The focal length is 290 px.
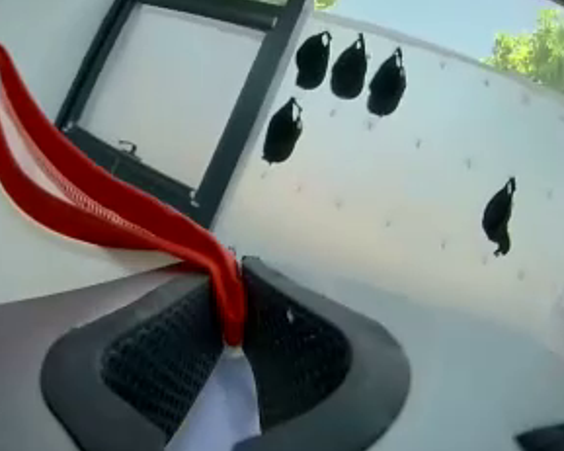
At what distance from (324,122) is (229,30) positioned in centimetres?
58.6

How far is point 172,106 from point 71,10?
682mm

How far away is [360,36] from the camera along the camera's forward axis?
3.330 ft

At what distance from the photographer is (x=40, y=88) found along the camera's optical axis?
967 millimetres

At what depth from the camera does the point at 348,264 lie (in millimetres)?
1131

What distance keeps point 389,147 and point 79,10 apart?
1.493 m

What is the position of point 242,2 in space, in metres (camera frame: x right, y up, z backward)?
(-0.143, 0.912, -0.982)

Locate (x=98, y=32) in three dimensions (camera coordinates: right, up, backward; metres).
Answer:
(-0.916, 0.904, -1.063)

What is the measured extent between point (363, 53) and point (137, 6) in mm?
1164

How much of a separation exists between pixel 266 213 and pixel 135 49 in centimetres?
99.9

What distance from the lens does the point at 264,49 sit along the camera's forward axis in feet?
3.221

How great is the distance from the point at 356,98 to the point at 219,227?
73.1cm

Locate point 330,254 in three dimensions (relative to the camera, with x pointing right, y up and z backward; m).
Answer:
(0.177, -0.109, -1.135)

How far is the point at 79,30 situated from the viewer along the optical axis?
96.5 centimetres

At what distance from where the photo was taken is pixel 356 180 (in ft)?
3.581

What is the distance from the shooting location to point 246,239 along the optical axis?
1.171 m

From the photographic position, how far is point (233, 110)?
102.7 cm

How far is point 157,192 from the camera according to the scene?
3.682 feet
